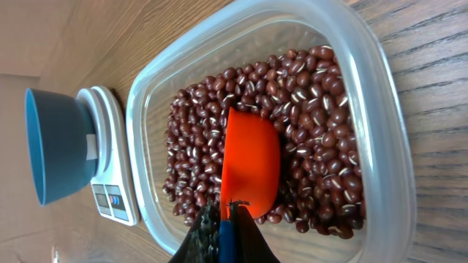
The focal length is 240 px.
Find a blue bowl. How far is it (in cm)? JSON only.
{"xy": [61, 131], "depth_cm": 29.4}
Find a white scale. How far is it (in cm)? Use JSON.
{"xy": [111, 182], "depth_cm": 35.9}
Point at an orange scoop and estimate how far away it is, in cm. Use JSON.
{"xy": [251, 164], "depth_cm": 11.5}
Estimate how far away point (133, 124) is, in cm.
16.4
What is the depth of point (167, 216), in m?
0.162
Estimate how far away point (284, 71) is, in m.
0.118
